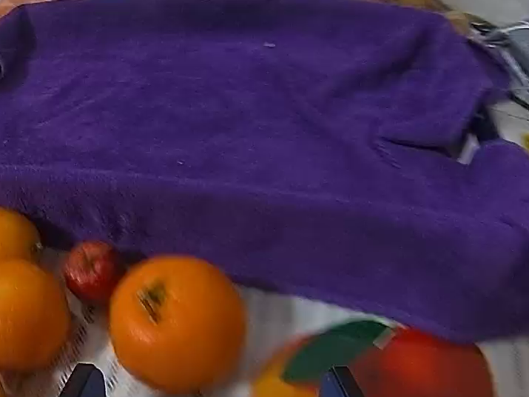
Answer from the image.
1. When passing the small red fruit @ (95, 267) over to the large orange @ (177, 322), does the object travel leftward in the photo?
no
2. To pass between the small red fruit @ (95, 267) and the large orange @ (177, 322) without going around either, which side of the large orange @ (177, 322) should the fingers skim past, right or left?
left
